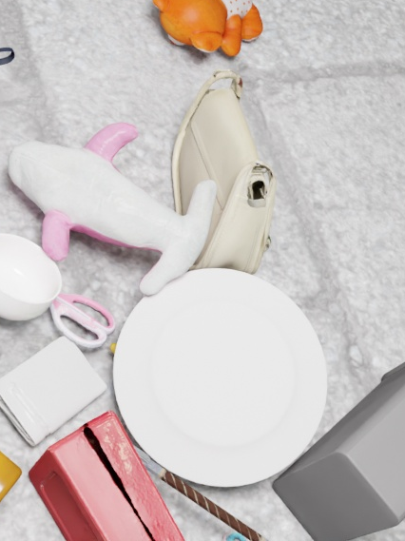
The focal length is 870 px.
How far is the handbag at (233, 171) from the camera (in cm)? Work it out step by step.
Edge pixels: (223, 71), (223, 268)
Real size ≈ 25.0 cm
Size in pixels = 268 − 71 = 197 px
Depth = focal length × real size / size in pixels = 870 × 25.0 / 197 = 110.4 cm
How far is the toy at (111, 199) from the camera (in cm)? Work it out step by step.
Edge pixels: (12, 183), (215, 183)
Real size ≈ 24.5 cm
Size in pixels = 215 − 12 = 203 px
Depth = focal length × real size / size in pixels = 870 × 24.5 / 203 = 105.0 cm
